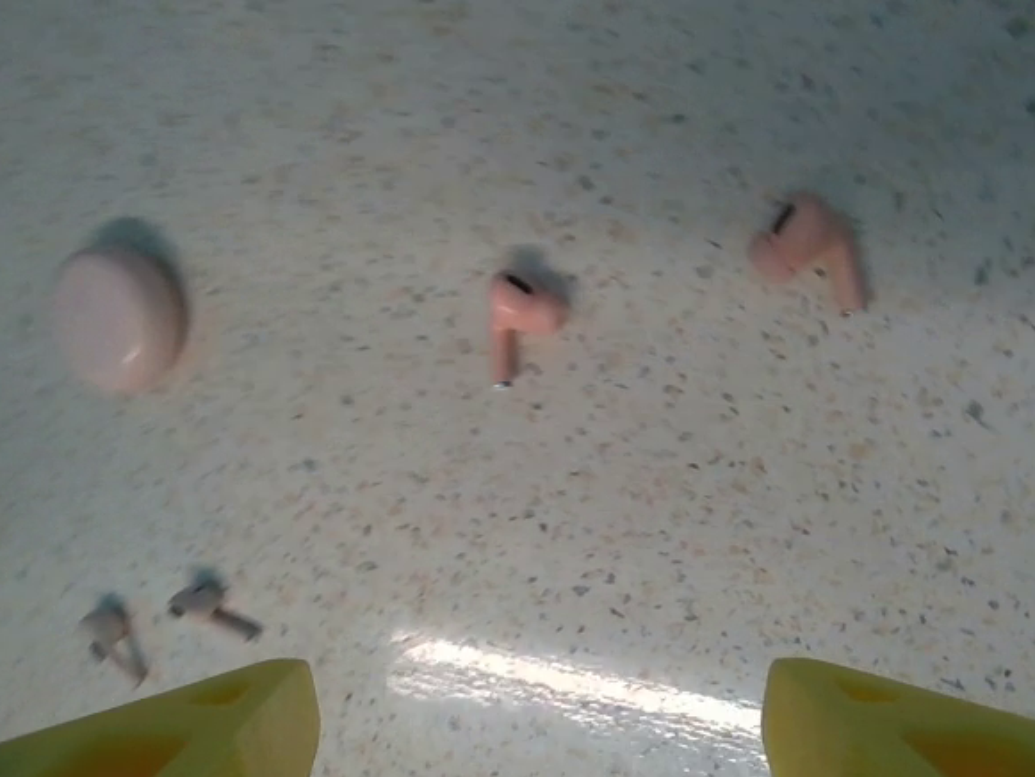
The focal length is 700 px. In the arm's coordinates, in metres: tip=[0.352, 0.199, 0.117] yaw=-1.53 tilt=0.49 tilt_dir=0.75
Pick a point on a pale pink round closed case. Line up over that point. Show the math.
Pale pink round closed case: at (114, 316)
Spot straight below the gripper: (661, 525)
Offset right in the image ≈ -0.173 m
Offset up in the image ≈ 0.062 m
Image right, in the arm's axes = (cos(yaw), sin(yaw)) = (cos(-1.53), sin(-1.53)) = (0.041, -0.999)
Image up, in the arm's axes = (-sin(yaw), cos(yaw)) = (0.999, 0.041)
Move = offset right * image right + offset up * image up = -0.173 * (0.041, -0.999) + 0.062 * (0.999, 0.041) = (0.055, 0.175) m
New position = tip + move = (0.352, 0.199) + (0.055, 0.175) = (0.407, 0.374) m
Distance to move = sqrt(0.055^2 + 0.175^2) = 0.183 m
Already lined up (within 0.02 m)? 0.183 >= 0.02, so no
